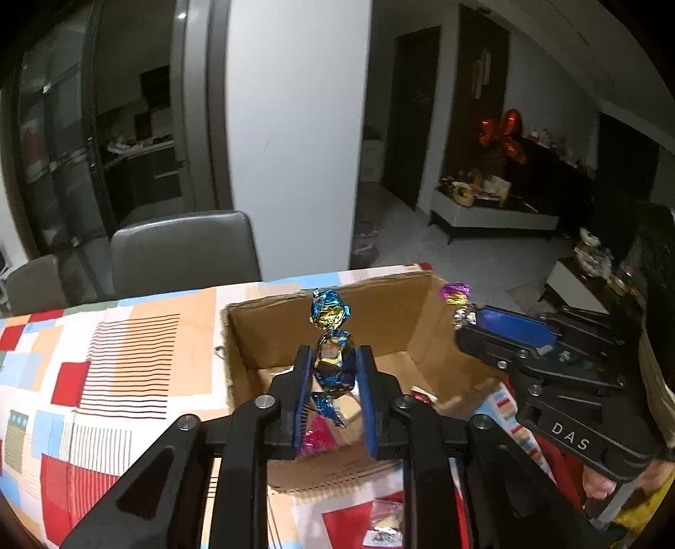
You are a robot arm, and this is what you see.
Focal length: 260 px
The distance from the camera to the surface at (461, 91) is 5.1 feet.
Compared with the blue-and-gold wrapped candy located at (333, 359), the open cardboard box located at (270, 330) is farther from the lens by 0.5 feet.
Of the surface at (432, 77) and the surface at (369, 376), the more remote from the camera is the surface at (432, 77).
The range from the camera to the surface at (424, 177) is 7.7 feet.
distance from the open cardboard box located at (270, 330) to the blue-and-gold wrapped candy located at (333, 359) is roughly 0.5 feet
